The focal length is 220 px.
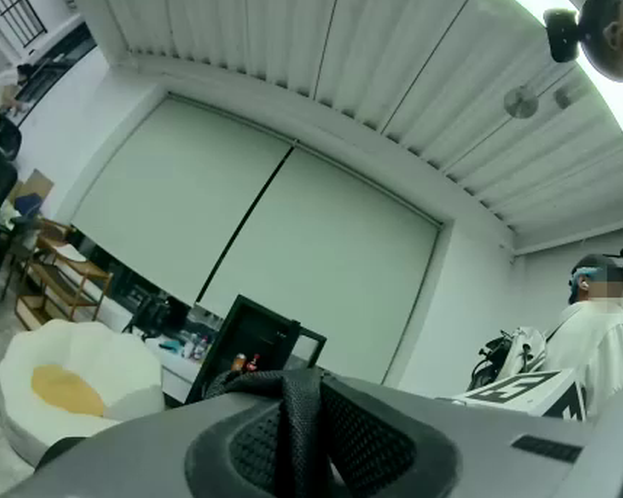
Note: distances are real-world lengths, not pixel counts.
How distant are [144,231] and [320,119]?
1.861 meters

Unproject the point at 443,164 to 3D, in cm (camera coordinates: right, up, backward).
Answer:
(123.7, 81.7, -184.4)

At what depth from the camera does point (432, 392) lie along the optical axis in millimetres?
1477

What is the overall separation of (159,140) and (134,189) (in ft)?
1.927

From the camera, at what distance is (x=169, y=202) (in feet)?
5.788

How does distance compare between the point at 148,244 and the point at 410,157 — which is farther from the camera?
the point at 410,157

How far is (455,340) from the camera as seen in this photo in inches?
64.11

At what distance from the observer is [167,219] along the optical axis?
67.86 inches

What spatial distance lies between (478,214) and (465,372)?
1563 millimetres

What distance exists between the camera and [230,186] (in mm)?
1881

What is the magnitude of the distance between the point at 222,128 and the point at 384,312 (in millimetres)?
2364

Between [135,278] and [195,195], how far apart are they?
99.2 centimetres

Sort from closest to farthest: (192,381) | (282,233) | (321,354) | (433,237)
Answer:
(192,381) → (321,354) → (282,233) → (433,237)

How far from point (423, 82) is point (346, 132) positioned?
0.788 meters

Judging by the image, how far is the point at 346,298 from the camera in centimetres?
178.1

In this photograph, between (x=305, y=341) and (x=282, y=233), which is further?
(x=282, y=233)

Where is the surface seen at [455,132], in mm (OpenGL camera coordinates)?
(1151, 965, -1500)

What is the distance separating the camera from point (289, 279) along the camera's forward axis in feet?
5.750

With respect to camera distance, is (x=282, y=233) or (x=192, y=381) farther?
(x=282, y=233)

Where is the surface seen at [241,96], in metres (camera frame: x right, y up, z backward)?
(-0.670, 1.489, -1.880)

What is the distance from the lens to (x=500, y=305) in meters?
1.799

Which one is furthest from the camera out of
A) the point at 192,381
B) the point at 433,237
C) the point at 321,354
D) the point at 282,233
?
the point at 433,237

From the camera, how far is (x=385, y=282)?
6.133 ft
